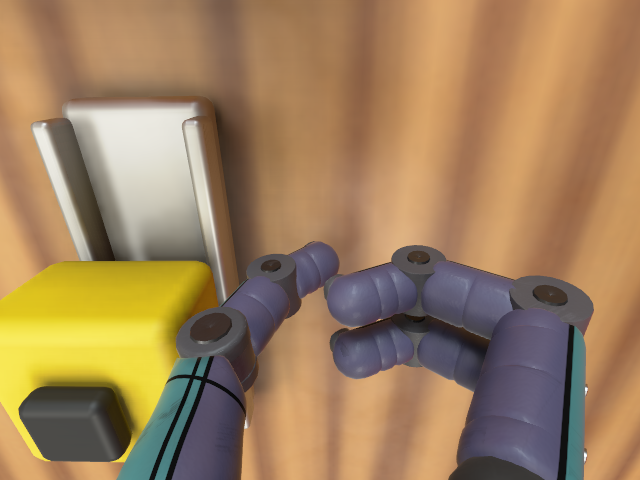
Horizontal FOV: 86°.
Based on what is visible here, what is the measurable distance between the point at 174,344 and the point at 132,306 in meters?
0.014

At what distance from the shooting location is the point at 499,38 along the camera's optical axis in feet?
0.341

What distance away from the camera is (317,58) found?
0.107 metres

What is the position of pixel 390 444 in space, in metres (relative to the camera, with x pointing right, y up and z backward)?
(0.039, -0.113, -0.190)

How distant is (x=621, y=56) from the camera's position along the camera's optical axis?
0.346 feet

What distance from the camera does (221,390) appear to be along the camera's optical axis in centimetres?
5.5

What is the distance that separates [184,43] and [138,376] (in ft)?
0.317

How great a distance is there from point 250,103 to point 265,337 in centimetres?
7.9

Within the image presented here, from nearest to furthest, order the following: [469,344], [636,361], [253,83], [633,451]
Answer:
[469,344] → [253,83] → [636,361] → [633,451]

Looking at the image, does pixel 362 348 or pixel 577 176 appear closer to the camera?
pixel 362 348

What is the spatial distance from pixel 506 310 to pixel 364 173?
0.254ft

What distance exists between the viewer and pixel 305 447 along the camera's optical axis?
193mm

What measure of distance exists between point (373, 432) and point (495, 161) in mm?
151

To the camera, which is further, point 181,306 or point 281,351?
point 281,351

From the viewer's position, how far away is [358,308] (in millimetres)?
62

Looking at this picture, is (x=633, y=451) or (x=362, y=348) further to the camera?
(x=633, y=451)

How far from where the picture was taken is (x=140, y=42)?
0.350 ft

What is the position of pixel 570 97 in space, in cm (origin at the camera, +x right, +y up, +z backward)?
(8.1, 4.6, -11.1)

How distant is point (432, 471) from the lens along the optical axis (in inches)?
7.87

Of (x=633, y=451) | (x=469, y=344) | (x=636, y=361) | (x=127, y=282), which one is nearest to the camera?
(x=469, y=344)

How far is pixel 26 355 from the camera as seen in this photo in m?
0.077

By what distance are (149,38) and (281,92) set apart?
0.043 metres

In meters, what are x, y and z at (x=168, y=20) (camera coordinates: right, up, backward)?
(-0.046, 0.067, -0.104)
